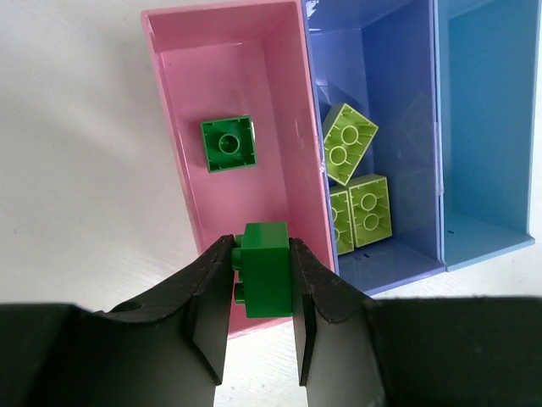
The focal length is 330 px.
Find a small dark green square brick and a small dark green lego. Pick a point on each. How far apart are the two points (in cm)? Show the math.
Small dark green square brick: pixel (229, 137), depth ≈ 21.3 cm
Small dark green lego: pixel (260, 254), depth ≈ 12.6 cm
Difference across the image ≈ 6.7 cm
Depth difference = 21.3 − 12.6 = 8.7 cm
Straight-line distance = √(difference across the image² + depth difference²) = √(6.7² + 8.7²) = 11.0 cm
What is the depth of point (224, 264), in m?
0.12
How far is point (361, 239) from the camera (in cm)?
25.0
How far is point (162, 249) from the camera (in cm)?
23.8
